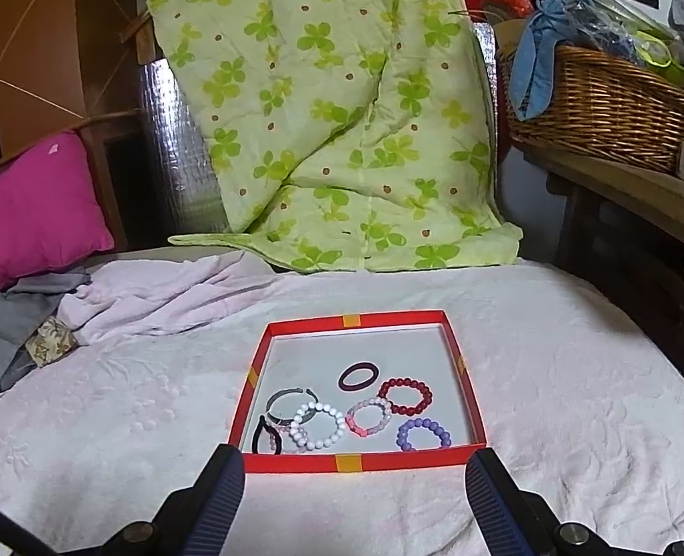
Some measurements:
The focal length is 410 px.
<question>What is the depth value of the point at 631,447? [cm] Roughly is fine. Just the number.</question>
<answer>35</answer>
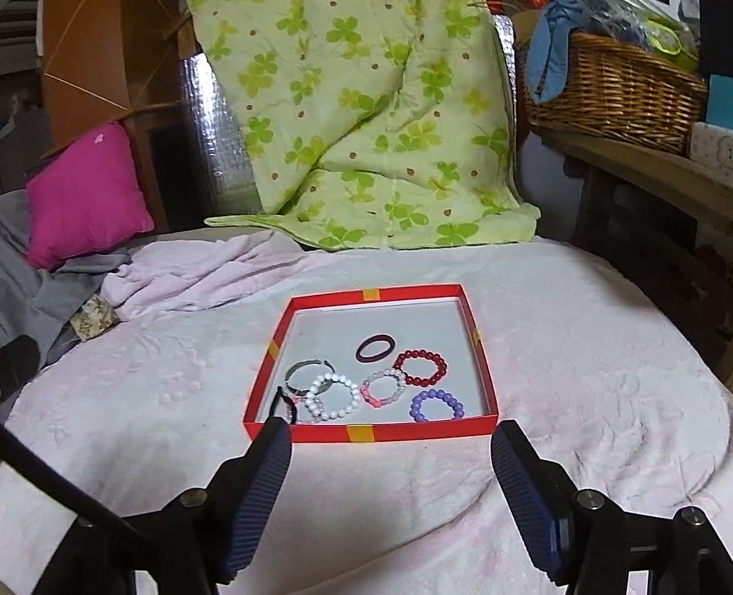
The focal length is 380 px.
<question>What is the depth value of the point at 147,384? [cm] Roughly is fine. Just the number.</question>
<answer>49</answer>
